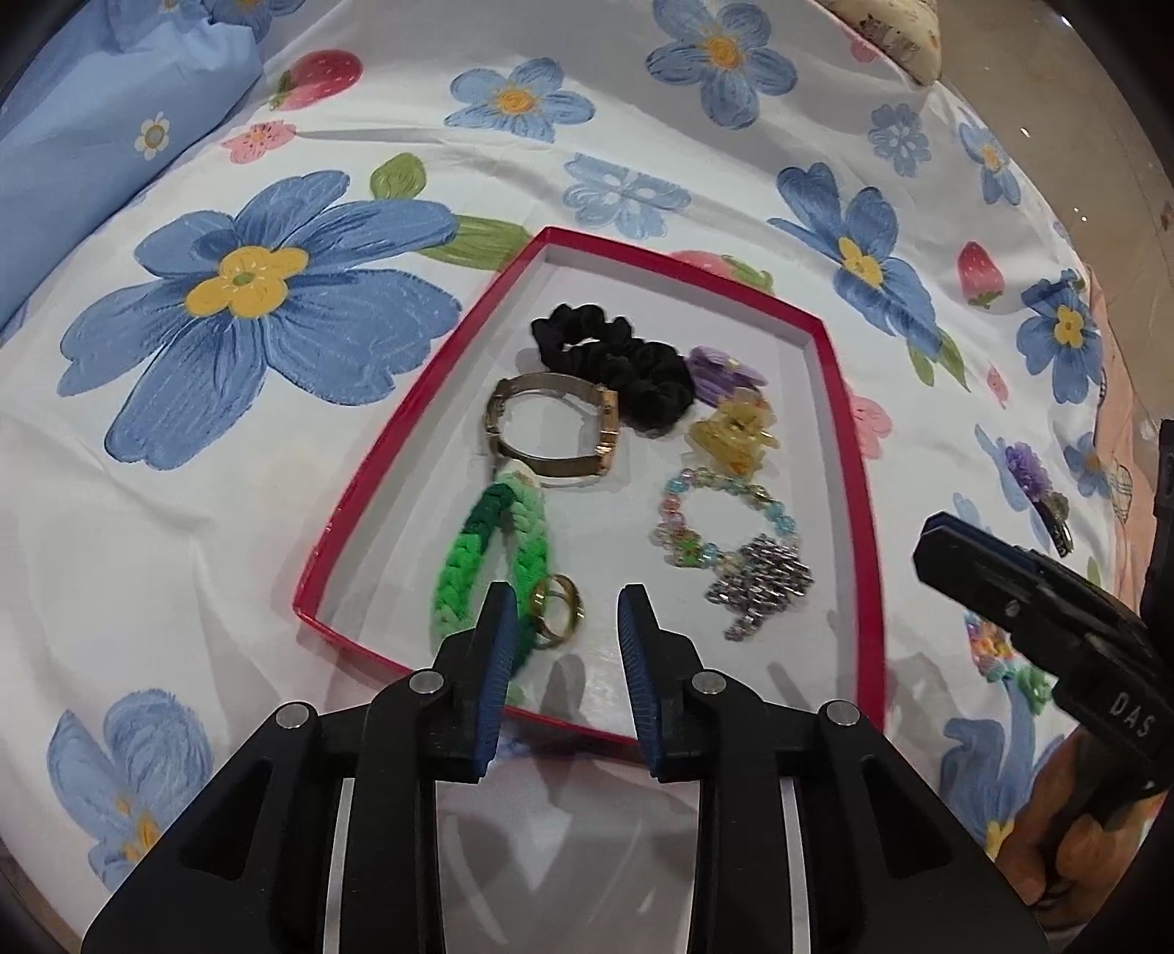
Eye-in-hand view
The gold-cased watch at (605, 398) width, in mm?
59
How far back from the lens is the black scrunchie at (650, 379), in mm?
231
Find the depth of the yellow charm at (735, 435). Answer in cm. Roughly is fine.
20
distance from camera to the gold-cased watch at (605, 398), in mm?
196
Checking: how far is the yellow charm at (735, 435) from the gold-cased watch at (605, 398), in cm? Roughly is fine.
6
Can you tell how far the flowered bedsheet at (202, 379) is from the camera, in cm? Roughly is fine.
17
